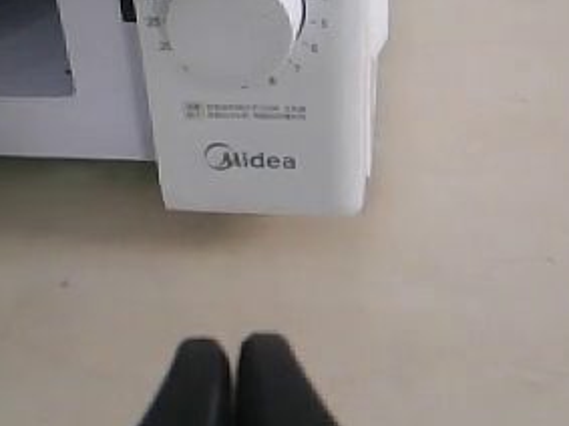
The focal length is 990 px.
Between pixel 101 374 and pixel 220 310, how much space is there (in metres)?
0.051

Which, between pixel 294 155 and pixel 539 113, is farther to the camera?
pixel 539 113

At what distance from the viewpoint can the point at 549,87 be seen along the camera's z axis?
1.599 ft

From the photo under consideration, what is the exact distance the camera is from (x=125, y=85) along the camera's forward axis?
0.398 meters

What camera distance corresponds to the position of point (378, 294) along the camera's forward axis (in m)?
0.383

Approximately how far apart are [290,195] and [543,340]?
10.6cm

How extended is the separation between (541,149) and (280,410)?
372mm

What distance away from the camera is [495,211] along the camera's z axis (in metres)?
0.417

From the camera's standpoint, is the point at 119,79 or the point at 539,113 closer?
the point at 119,79

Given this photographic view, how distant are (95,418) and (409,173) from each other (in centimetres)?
17.8

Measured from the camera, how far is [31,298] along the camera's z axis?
0.390 m

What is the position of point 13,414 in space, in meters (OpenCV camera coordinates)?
(-0.094, 0.070, 0.345)

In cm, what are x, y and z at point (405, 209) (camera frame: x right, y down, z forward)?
(5.1, -0.1, 42.1)

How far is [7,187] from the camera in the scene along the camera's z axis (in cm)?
44.7

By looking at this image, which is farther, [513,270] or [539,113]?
[539,113]

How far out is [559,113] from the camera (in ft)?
1.543

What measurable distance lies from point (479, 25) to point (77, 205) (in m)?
0.246

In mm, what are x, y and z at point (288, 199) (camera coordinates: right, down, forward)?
(2, -5, 388)

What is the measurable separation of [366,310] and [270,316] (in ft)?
0.119

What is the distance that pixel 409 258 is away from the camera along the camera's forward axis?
15.66 inches

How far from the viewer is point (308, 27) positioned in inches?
13.32
